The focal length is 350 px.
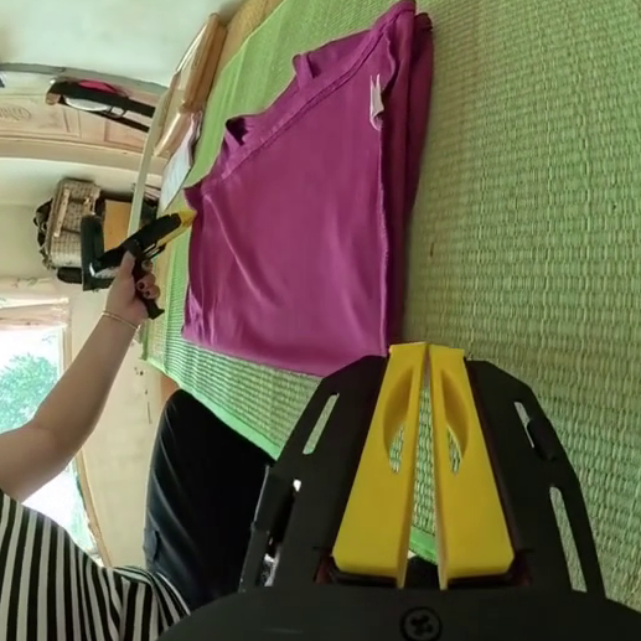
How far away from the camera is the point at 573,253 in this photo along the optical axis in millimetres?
124

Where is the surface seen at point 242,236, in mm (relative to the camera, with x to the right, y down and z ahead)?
(-96, -100, 418)

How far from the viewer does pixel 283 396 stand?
31.1 cm

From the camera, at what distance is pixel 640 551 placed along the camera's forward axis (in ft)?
0.25

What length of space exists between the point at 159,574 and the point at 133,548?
304.2 centimetres

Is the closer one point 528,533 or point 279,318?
point 528,533

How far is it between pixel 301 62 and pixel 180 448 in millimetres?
537

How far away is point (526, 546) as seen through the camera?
4.8 centimetres

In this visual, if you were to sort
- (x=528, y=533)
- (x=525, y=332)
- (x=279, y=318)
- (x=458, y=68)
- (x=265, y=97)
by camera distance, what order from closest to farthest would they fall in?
(x=528, y=533) < (x=525, y=332) < (x=458, y=68) < (x=279, y=318) < (x=265, y=97)

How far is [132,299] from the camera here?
1.639 feet

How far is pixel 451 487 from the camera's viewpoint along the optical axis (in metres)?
0.07

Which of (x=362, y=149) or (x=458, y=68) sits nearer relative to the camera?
(x=458, y=68)

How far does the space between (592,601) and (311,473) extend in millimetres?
62

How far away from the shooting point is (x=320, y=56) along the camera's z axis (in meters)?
0.29

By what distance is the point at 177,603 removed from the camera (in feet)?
1.21

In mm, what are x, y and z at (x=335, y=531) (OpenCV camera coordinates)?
(1, 42, 62)

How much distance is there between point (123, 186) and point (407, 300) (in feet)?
7.83

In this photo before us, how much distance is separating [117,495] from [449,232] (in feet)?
10.92

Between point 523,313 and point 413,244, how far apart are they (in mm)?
84

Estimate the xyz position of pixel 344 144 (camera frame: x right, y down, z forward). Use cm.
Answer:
(1.3, -14.2, 26.5)

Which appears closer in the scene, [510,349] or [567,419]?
[567,419]

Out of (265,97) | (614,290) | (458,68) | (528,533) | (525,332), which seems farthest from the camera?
(265,97)

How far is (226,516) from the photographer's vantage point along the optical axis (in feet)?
1.53
